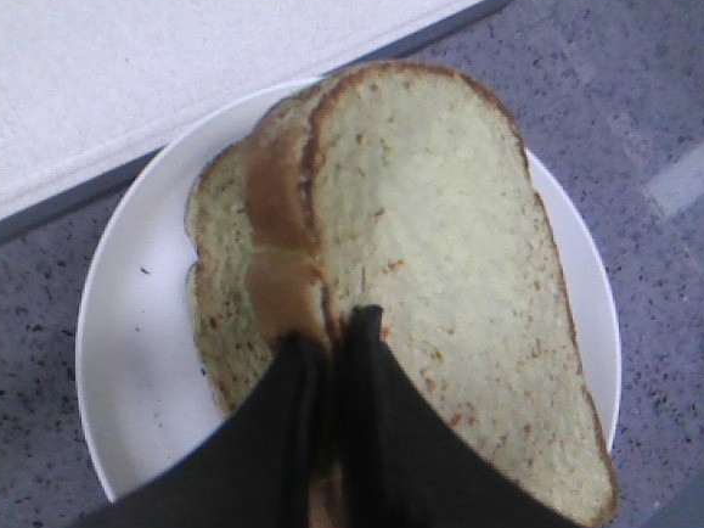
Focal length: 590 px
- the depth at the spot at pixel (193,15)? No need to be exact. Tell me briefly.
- Around 218 mm.
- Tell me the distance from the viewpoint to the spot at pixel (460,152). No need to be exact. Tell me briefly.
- Estimated at 152 mm.
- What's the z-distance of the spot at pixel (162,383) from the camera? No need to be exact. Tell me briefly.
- Maybe 195 mm.
